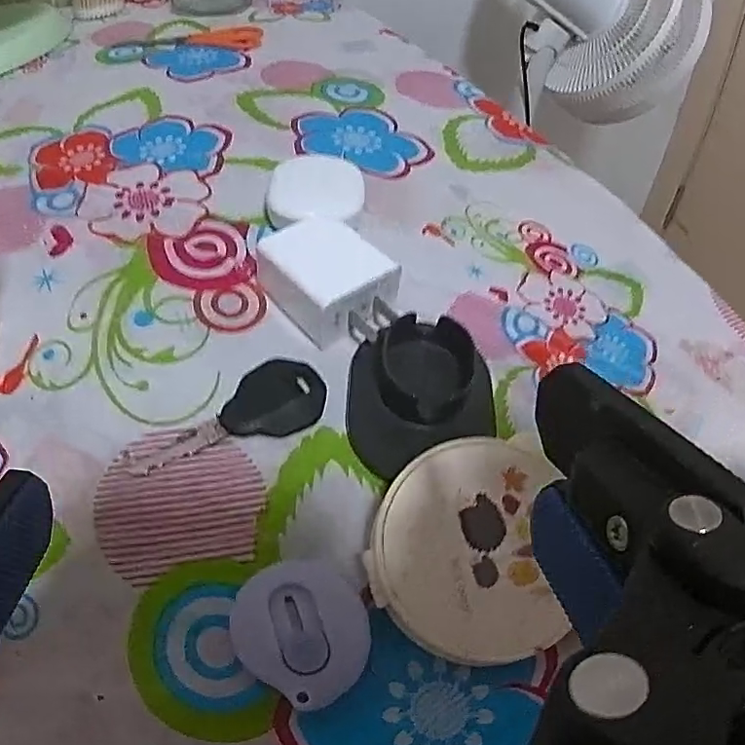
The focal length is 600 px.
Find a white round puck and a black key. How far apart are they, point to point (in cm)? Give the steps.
White round puck: at (315, 202), depth ≈ 26.9 cm
Black key: at (274, 401), depth ≈ 20.9 cm
Gap in the image plane ≈ 8.3 cm
Depth gap = 26.9 - 20.9 = 6.0 cm
Total distance = sqrt(gap in the image plane^2 + depth gap^2) = sqrt(8.3^2 + 6.0^2) = 10.2 cm
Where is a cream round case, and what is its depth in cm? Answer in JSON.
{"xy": [464, 562], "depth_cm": 15.8}
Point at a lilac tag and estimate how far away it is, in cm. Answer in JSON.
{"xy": [298, 630], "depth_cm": 14.7}
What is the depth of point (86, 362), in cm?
22.5
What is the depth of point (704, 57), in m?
0.92
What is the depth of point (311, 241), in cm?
23.9
